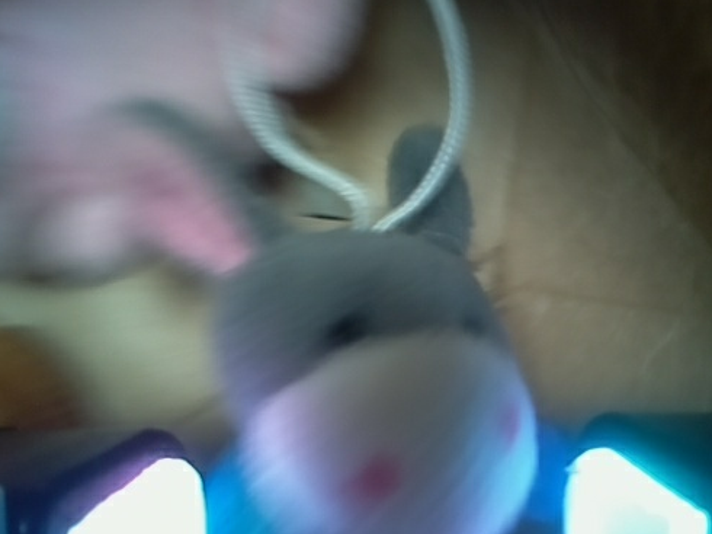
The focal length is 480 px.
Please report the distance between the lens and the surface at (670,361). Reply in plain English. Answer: Approximately 8.1 centimetres.
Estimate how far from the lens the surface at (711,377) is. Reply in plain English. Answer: Roughly 8.0 centimetres.
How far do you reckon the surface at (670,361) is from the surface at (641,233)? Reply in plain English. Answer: Looks like 2.3 centimetres.
